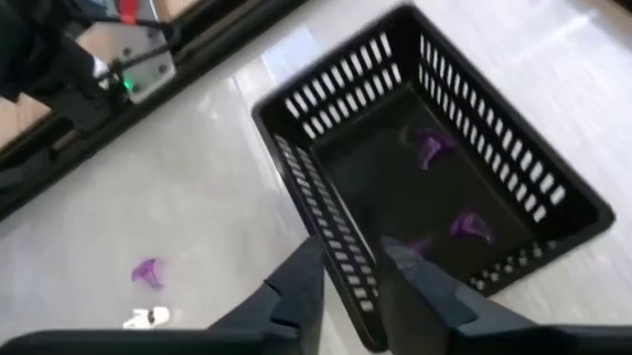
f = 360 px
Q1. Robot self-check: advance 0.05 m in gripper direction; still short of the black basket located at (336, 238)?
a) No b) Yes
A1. b

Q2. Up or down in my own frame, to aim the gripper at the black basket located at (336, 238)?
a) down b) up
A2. a

